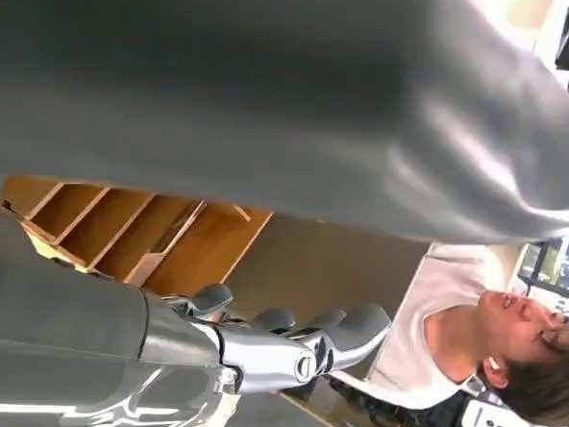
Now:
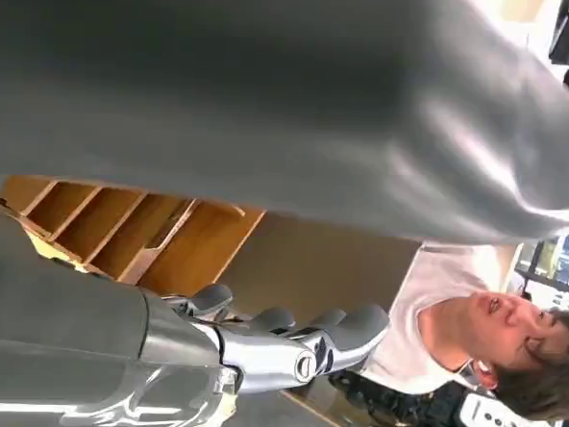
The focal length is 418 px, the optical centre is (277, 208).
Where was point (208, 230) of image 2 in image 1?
[212, 235]
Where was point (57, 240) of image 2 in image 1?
[61, 244]
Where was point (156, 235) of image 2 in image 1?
[160, 240]
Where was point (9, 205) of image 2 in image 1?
[13, 208]
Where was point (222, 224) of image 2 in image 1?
[227, 229]
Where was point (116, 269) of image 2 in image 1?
[120, 274]
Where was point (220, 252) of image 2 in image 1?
[225, 257]
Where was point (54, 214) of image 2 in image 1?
[59, 219]
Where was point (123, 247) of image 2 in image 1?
[128, 252]
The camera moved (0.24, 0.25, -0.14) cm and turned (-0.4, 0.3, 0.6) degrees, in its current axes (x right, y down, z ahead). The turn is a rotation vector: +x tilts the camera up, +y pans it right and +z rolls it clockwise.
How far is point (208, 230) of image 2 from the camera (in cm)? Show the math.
Match in image 1: (212, 235)
Lens distortion: small
With the camera's turn undone = (212, 235) rotated by (0.4, -0.3, -0.6) degrees = (210, 233)
Disparity in y = 233 - 230 = 3 px, too small to triangulate
Depth by eye ~ 35.6 cm
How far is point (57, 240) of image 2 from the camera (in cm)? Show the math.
Match in image 1: (61, 244)
Lens distortion: small
With the camera's turn undone = (61, 244) rotated by (0.4, -0.3, -0.6) degrees = (59, 243)
Disparity in y = 243 - 240 = 3 px, too small to triangulate
Depth by eye ~ 28.3 cm
